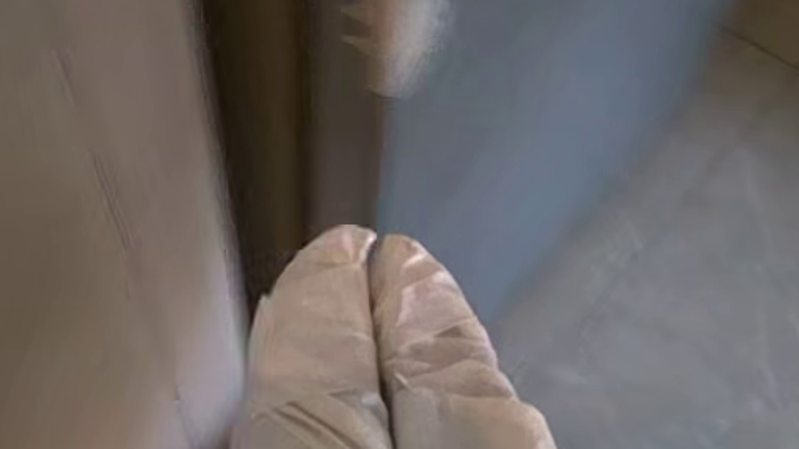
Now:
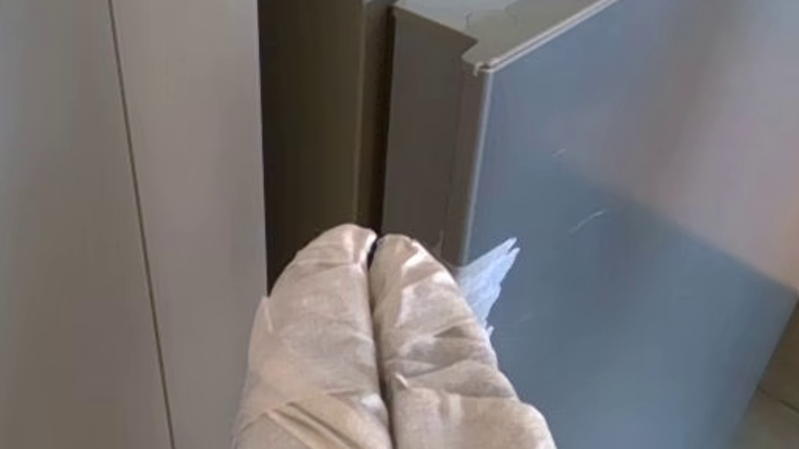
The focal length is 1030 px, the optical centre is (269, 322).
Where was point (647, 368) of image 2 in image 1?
[606, 19]
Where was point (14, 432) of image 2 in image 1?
out of view
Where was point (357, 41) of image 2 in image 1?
out of view
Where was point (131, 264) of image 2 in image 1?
out of view
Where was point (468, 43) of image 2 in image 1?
out of view
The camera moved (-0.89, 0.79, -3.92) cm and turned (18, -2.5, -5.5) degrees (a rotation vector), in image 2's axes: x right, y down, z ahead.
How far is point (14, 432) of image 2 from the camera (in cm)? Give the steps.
Match in image 1: out of view, so can't triangulate
Depth ≈ 41.7 cm
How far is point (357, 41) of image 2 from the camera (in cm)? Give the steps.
Match in image 1: out of view, so can't triangulate
Depth ≈ 41.3 cm
